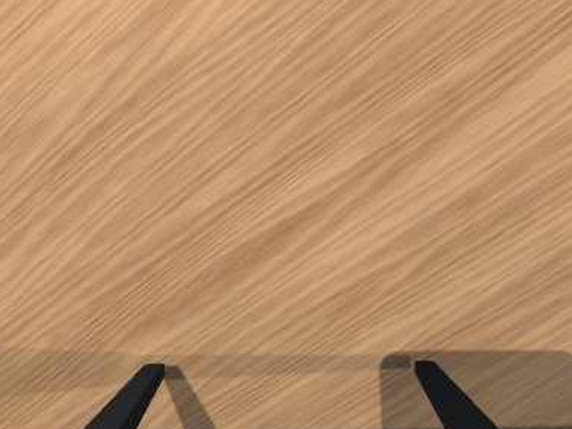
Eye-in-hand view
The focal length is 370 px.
Give the horizontal offset in the image from the fingertips to point (x=279, y=192). (Unit: metres)
Answer:
left by 0.004 m
Distance, please: fingertips to point (x=234, y=160). (Unit: metres)
Answer:
0.083 m
In gripper-forward terms, how far away is point (x=279, y=192) from the tips (metres)?
Answer:
0.008 m
Looking through the gripper camera, what's the vertical distance between the gripper's aim line and point (x=279, y=192) (metres)?
Answer:
up by 0.069 m
